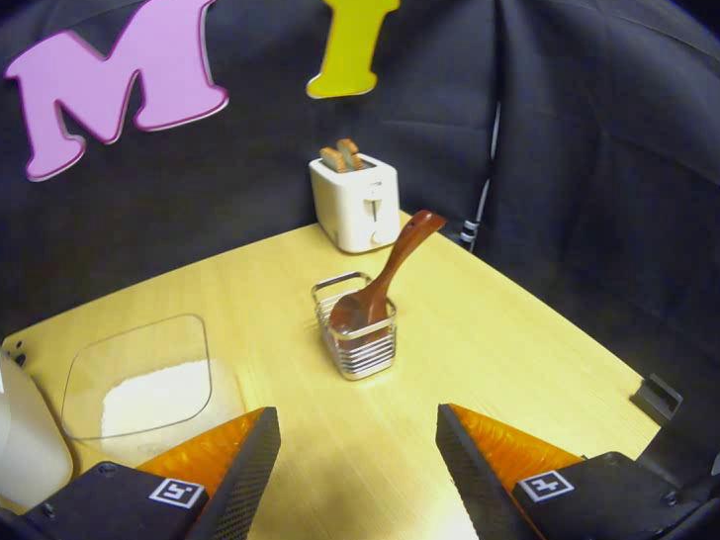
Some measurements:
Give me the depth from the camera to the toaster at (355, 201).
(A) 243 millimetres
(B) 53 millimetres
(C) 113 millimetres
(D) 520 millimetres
D

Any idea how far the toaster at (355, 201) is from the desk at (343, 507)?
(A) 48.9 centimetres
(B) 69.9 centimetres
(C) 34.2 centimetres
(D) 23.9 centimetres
A

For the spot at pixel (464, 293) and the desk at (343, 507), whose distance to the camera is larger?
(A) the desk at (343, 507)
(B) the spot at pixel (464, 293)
B

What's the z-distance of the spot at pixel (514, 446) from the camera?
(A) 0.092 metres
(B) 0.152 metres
A

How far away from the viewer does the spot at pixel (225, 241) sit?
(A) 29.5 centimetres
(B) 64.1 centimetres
B

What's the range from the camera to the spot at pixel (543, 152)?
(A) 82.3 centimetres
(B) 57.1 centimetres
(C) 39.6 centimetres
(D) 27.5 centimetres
B

